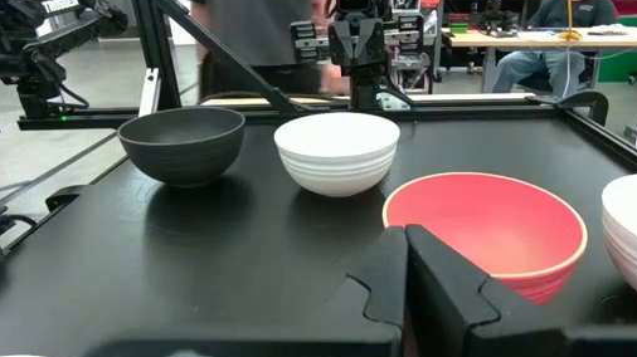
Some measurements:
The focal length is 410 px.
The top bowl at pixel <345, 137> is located 43.5 centimeters from the end effector's fingertips.
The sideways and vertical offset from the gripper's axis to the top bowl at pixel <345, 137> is 3.4 centimeters to the left and 9.2 centimeters down.
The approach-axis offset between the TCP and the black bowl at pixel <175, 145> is 32.6 centimeters.
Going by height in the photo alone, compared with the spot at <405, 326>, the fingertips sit higher.
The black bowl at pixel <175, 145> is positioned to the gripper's left.
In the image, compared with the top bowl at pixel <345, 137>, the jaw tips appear lower.
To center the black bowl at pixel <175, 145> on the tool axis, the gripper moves 21.5 centimeters to the left and 7.3 centimeters down.
